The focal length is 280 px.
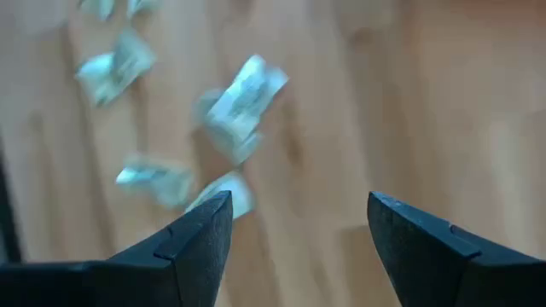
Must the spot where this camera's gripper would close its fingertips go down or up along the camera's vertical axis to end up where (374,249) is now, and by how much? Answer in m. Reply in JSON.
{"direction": "down", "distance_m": 0.053}

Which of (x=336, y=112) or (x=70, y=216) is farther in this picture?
(x=70, y=216)

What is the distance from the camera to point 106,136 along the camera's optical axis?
238 millimetres

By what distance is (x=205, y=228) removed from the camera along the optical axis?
0.076m

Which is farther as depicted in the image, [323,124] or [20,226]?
[20,226]

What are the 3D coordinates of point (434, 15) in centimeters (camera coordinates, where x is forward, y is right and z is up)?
(19.8, 11.3, 10.1)

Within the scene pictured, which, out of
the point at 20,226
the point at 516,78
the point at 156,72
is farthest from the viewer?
the point at 20,226

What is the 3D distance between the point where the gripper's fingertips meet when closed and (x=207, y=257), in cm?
4.5

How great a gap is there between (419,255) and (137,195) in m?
0.225

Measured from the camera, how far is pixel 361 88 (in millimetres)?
207

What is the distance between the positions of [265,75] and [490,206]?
190 mm

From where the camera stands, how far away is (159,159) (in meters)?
0.231

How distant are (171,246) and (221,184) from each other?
0.158 metres

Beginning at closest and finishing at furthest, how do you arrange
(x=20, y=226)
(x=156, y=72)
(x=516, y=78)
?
(x=516, y=78) < (x=156, y=72) < (x=20, y=226)

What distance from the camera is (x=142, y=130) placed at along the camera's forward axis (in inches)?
9.17

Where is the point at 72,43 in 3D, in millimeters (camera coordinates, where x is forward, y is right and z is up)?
(241, -180, 98)

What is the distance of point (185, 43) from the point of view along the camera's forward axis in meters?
0.226

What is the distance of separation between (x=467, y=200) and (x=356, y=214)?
3.12 inches

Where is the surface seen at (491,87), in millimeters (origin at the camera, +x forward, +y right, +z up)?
(194, 151, 48)

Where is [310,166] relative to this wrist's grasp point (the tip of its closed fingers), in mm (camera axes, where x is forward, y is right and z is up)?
(104, 15, 9)

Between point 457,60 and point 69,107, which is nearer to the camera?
point 457,60

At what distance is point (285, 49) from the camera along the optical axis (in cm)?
21.4

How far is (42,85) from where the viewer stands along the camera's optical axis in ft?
0.807

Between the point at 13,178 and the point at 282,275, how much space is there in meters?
0.261

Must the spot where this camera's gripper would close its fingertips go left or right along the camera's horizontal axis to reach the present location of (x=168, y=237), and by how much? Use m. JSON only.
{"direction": "left", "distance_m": 0.038}

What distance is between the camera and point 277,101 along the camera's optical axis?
216mm

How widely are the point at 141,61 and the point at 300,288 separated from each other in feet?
0.735
